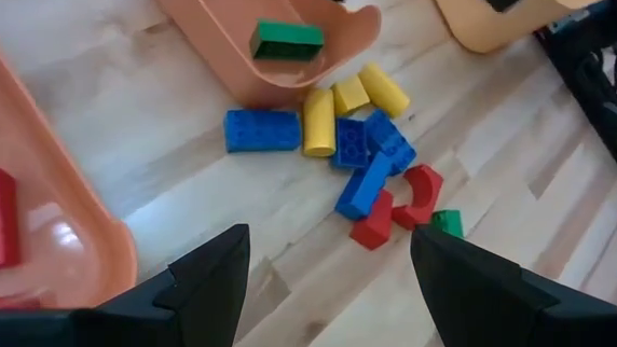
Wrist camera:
Camera-to-spot at x=423, y=176 range (millimetres)? Roughly is fine. about 363 mm
what depth is the spot at x=608, y=53 at
In millimetres, please. Roughly is fine. about 633 mm
For this image, determine the depth of the spot at x=492, y=313. In millimetres, please. Roughly is fine. about 70 mm
Estimate the distance between the camera and the spot at x=574, y=177. In millimetres, please. Roughly is fine. about 519 mm
How far do you reckon the spot at x=204, y=150 is from the spot at x=608, y=53 (millimetres)? Roughly is fine. about 729 mm
Depth order question: does the spot at x=614, y=28 come after the spot at x=204, y=150 going away from the camera? Write 1 for yes and 0 for no. 1
